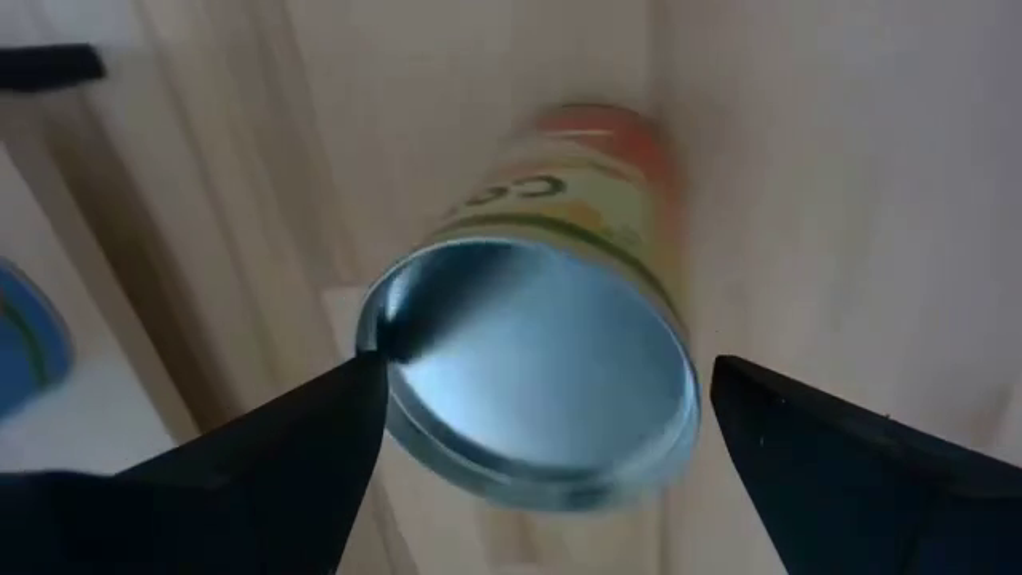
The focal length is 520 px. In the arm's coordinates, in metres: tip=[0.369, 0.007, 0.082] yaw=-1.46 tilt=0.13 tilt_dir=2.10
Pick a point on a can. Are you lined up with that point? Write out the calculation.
Can: at (519, 320)
Going straight down, the gripper lands at: (562, 382)
Gap right in the image: about -0.008 m
Gap up in the image: about 0.017 m
Image right, in the arm's axes = (cos(yaw), sin(yaw)) = (cos(-1.46), sin(-1.46)) = (0.111, -0.994)
Image up, in the arm's axes = (-sin(yaw), cos(yaw)) = (0.994, 0.111)
Move = gap right * image right + gap up * image up = -0.008 * (0.111, -0.994) + 0.017 * (0.994, 0.111) = (0.016, 0.010) m
Target = tip + move = (0.369, 0.007) + (0.016, 0.010) = (0.385, 0.017) m
Length of the move = sqrt(0.016^2 + 0.010^2) = 0.019 m
Lined up (within 0.02 m)? 0.019 < 0.02, so yes
